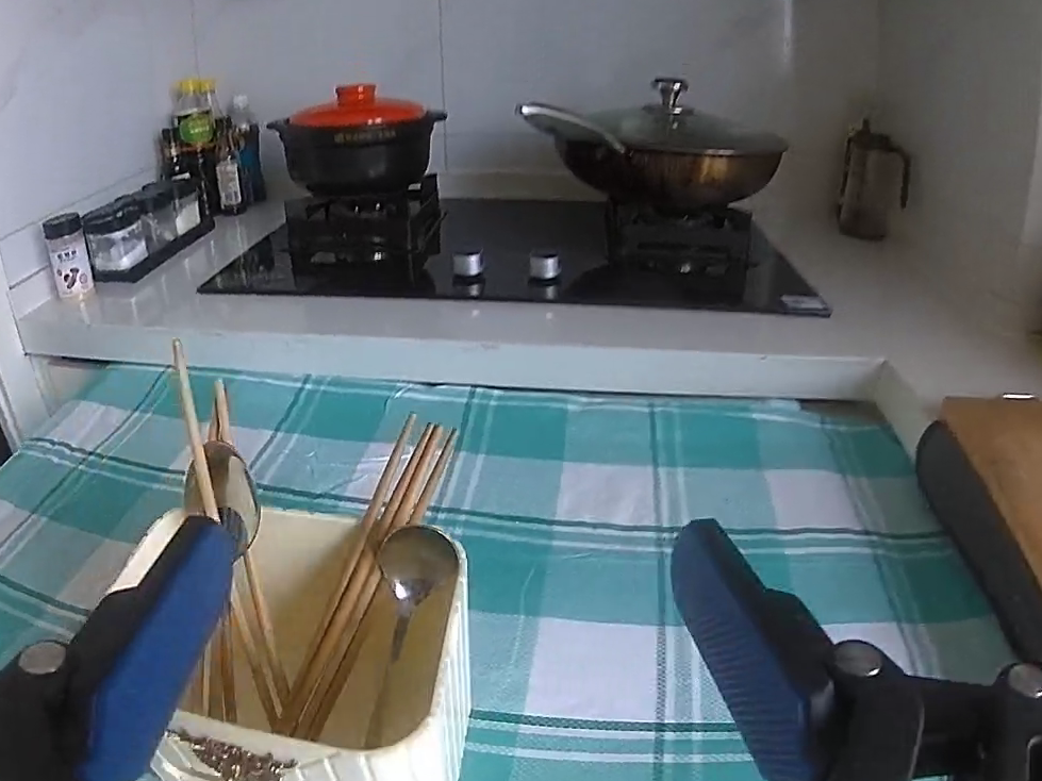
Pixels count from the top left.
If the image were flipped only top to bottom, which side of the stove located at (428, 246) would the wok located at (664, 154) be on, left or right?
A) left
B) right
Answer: B
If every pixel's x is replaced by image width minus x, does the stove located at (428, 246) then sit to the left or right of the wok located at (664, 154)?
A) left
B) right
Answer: B
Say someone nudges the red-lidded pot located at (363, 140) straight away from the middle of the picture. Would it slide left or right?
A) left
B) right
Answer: A
